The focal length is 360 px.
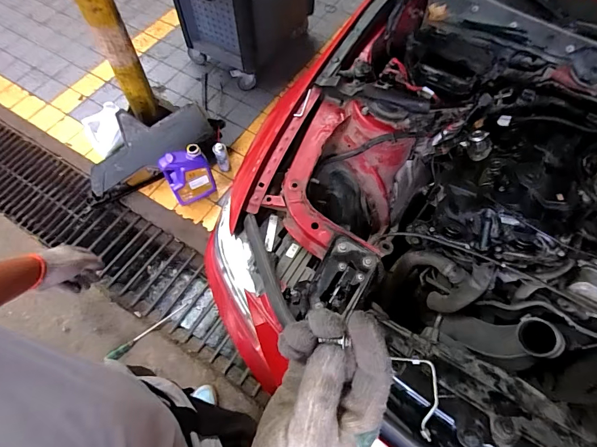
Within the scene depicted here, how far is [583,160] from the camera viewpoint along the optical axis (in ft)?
2.969

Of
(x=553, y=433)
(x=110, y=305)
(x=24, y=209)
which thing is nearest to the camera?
(x=553, y=433)

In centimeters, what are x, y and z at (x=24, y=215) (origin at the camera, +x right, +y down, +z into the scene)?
(-125.9, -3.8, 163.4)

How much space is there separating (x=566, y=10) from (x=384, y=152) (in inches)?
23.27

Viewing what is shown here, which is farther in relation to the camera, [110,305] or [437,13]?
[110,305]

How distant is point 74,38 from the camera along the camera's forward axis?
2.077 metres

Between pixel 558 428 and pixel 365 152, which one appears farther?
pixel 365 152

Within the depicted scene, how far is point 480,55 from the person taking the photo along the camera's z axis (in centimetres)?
105.2

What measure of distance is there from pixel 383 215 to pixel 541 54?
60.9 cm

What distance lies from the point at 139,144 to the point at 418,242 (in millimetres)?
1266

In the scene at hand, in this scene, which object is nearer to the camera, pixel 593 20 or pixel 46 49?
pixel 593 20

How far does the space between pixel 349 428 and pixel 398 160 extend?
2.878 feet

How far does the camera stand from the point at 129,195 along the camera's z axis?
166.8 centimetres

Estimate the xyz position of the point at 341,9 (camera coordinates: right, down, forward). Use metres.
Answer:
(0.295, -1.450, 2.416)

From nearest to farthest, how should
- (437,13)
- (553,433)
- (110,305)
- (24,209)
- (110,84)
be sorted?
(553,433) → (437,13) → (110,305) → (24,209) → (110,84)

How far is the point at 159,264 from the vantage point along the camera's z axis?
173.1 cm

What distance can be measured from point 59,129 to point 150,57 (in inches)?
26.30

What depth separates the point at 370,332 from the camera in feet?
0.802

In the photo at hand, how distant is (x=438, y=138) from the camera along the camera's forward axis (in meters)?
1.016

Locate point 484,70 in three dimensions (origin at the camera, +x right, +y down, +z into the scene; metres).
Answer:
(0.554, -0.457, 1.061)

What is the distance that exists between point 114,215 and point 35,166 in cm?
47.5

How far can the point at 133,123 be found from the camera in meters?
1.587

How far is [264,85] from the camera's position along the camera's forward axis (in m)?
1.917
